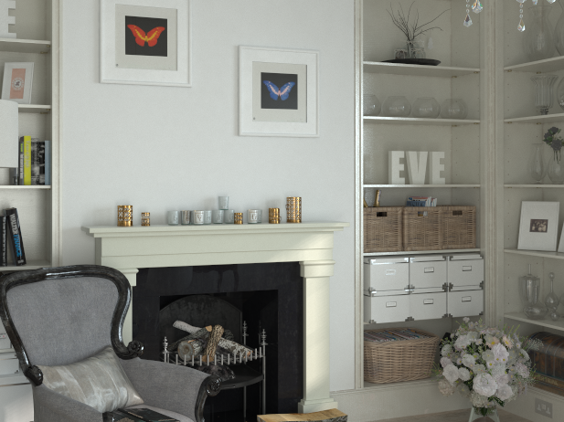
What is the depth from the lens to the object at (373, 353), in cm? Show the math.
Edges: (372, 330), (372, 381)
Actual size across the view ~ 31.6 cm
Size in pixels = 381 - 330 = 51 px
Focal length ~ 810 px
Distance = focal length * actual size / size in pixels = 810 * 31.6 / 51 = 501.9 cm
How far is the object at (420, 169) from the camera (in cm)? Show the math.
Edges: (388, 167), (445, 167)
Actual size across the view ~ 35.8 cm
Size in pixels = 445 - 388 = 57 px
Distance = focal length * actual size / size in pixels = 810 * 35.8 / 57 = 508.7 cm
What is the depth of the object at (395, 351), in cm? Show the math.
Edges: (393, 328), (393, 382)
Actual size across the view ~ 33.6 cm
Size in pixels = 382 - 328 = 54 px
Distance = focal length * actual size / size in pixels = 810 * 33.6 / 54 = 504.0 cm
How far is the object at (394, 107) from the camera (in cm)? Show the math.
Edges: (381, 106), (410, 106)
Actual size across the view ~ 18.2 cm
Size in pixels = 410 - 381 = 29 px
Distance = focal length * actual size / size in pixels = 810 * 18.2 / 29 = 508.3 cm
